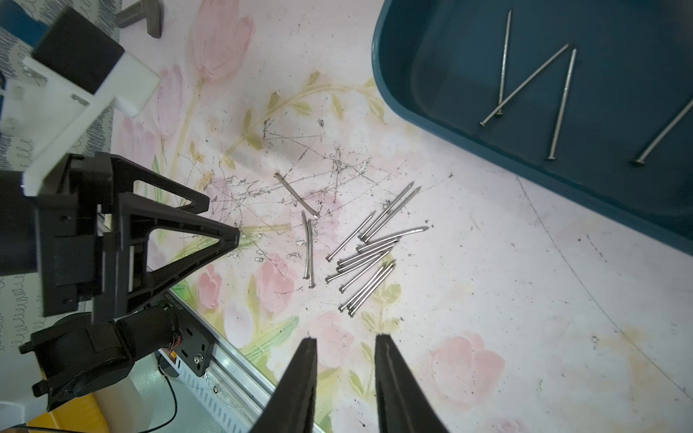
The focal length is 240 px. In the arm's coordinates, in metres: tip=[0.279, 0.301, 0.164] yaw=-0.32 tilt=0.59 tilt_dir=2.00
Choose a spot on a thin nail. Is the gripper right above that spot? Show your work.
Thin nail: at (280, 178)
Where the gripper would land: (410, 261)
Error right in the image ≈ -0.154 m
Error up in the image ≈ 0.079 m
Image right, in the arm's axes = (cos(yaw), sin(yaw)) = (cos(-0.32), sin(-0.32)) = (0.949, -0.315)
Image up, in the arm's axes = (-sin(yaw), cos(yaw)) = (0.315, 0.949)
Move = error right × image right + error up × image up = -0.154 × (0.949, -0.315) + 0.079 × (0.315, 0.949) = (-0.121, 0.123) m
Goal = tip + move = (0.279, 0.301) + (-0.121, 0.123) = (0.158, 0.424) m
Length of the move = √((-0.121)² + 0.123²) = 0.173 m
Lined up (within 0.02 m)? 0.173 ≥ 0.02, so no
